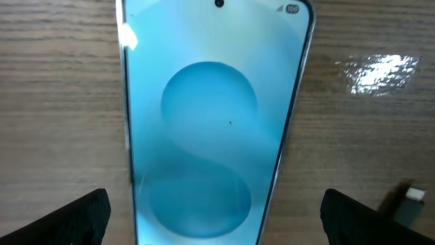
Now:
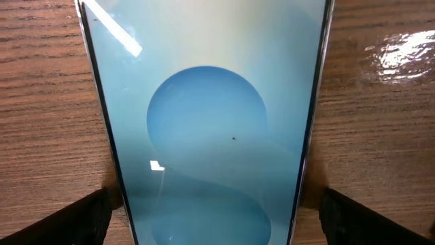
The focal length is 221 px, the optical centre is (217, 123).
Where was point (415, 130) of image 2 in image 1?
[367, 130]
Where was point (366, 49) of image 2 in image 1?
[335, 63]
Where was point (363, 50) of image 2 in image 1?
[333, 63]
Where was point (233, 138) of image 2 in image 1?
[229, 122]
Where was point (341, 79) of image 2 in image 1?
[315, 84]
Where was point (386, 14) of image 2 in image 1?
[351, 39]
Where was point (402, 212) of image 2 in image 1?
[354, 197]
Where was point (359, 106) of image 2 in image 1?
[328, 107]
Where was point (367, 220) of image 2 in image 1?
on the gripper
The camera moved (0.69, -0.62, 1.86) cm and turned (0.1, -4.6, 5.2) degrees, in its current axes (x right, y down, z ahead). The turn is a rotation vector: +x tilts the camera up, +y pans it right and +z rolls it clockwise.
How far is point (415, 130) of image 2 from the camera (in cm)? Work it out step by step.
Same point in image 1: (367, 130)
Lens distortion: small
Corrected for the turn = (367, 130) rotated by (-0.1, 4.6, -5.2) degrees = (394, 116)
Parallax in x = 394 − 415 = -21 px
Pixels from centre = 394 − 217 = 177 px
Depth = (focal length × move right − pixels from centre × move ahead) ÷ parallax = (221 × 0.69 − 177 × 1.86) ÷ (-21) = (152.49 − 329.22) ÷ (-21) = -176.73 ÷ (-21) = 8.4 cm
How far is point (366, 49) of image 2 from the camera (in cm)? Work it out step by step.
Same point in image 1: (335, 63)
Lens distortion: small
Corrected for the turn = (335, 63) rotated by (-0.1, 4.6, -5.2) degrees = (352, 49)
Parallax in x = 352 − 366 = -14 px
Pixels from centre = 352 − 217 = 135 px
Depth = (focal length × move right − pixels from centre × move ahead) ÷ parallax = (221 × 0.69 − 135 × 1.86) ÷ (-14) = (152.49 − 251.1) ÷ (-14) = -98.61 ÷ (-14) = 7.0 cm
